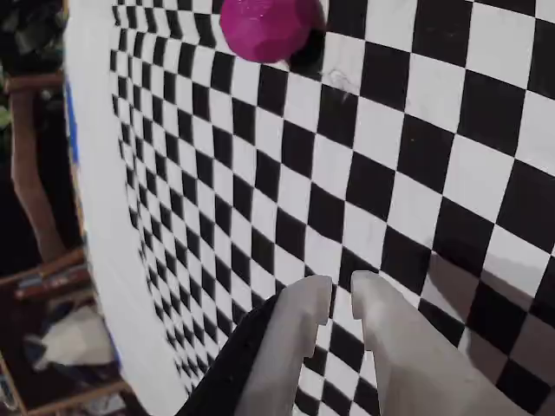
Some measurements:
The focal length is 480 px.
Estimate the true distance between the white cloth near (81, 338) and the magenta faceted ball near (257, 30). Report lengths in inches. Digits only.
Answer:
53.6
